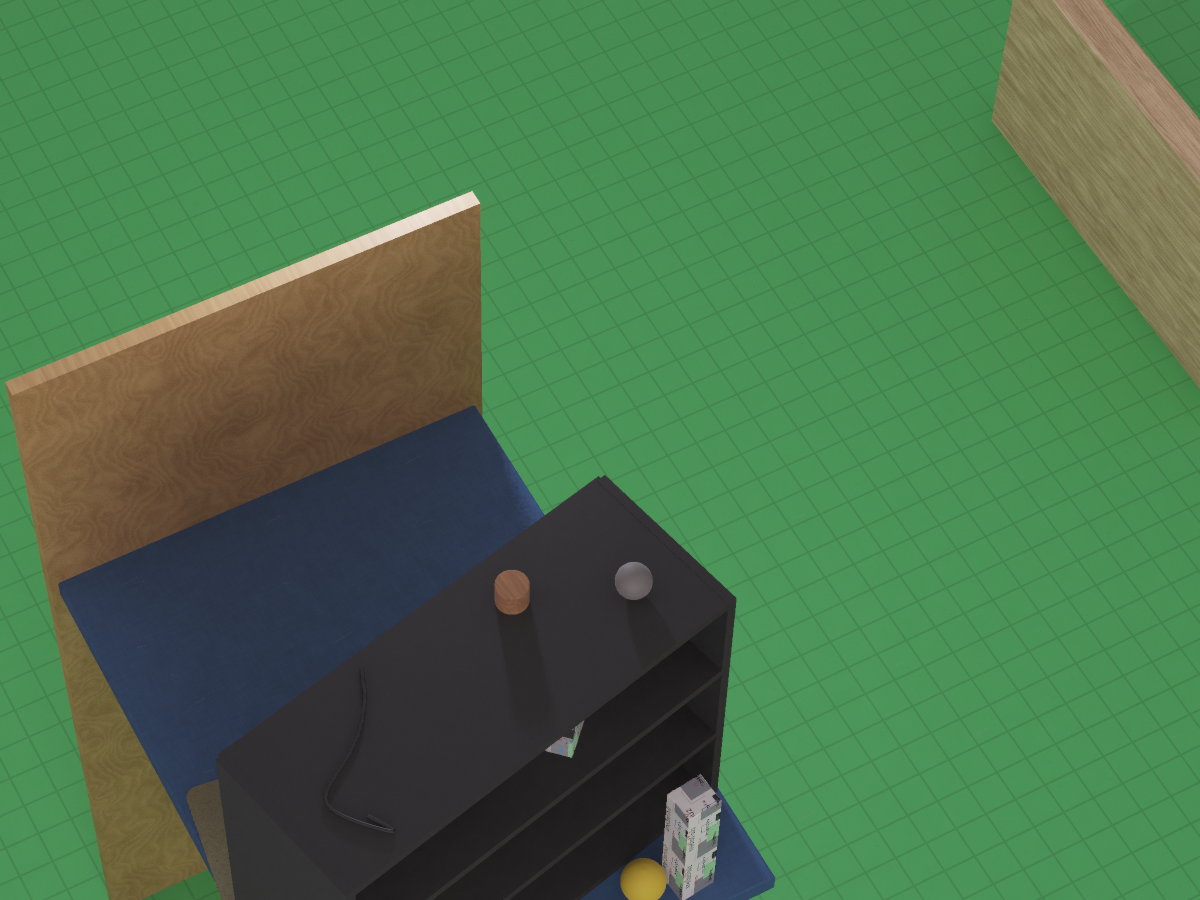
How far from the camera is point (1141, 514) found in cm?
532.5

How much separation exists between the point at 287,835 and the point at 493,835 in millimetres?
257

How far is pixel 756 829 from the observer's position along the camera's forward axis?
5010 mm

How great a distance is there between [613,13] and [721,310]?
629 millimetres

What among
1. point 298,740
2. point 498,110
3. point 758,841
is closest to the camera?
point 298,740

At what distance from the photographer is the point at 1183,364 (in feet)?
17.946

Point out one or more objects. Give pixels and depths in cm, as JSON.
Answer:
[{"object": "box", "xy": [691, 837], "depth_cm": 388.2}, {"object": "ball", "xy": [643, 880], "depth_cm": 396.0}]

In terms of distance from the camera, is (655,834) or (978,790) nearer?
(655,834)

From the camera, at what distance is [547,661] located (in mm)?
3686

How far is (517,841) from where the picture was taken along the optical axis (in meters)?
3.872

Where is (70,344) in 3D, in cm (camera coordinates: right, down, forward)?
(-81.3, -16.2, 545.9)

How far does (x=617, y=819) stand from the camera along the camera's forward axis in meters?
4.043

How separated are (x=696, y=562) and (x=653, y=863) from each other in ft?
1.342

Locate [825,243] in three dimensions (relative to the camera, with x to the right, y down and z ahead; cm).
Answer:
(35.5, -32.5, 560.1)

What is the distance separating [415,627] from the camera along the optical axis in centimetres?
370.6

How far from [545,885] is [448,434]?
63.6 cm

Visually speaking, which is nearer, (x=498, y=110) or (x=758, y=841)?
(x=758, y=841)

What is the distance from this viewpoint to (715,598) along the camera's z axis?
12.249 ft
